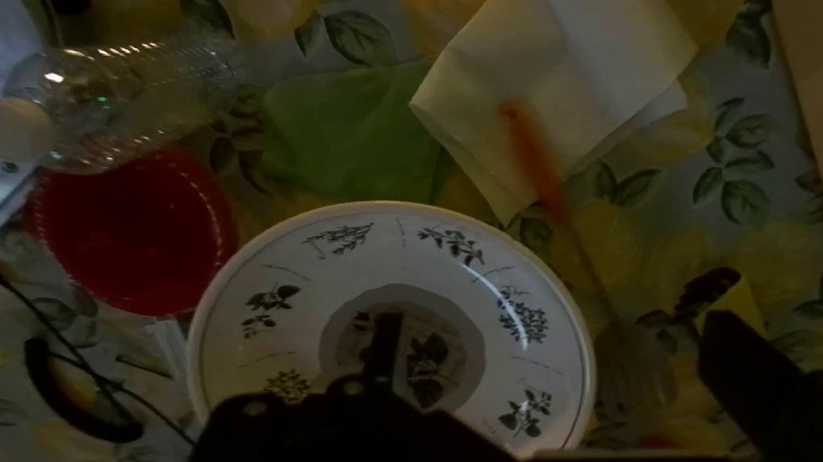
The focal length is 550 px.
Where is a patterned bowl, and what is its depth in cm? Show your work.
Pixel: (390, 247)
Opposite edges: (201, 302), (590, 342)
Span in the image = sqrt((590 - 201)^2 + (342 - 302)^2) = 391 px
Physical span: about 29.1 cm
Distance from the camera = focal length * physical span / span in the image = 550 * 29.1 / 391 = 40.9 cm
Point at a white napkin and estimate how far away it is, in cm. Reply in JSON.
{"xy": [615, 42], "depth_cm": 38.3}
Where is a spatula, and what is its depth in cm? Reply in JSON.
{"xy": [534, 160], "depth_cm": 41.8}
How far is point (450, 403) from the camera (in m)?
0.51
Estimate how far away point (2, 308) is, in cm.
50.9
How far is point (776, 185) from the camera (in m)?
0.43
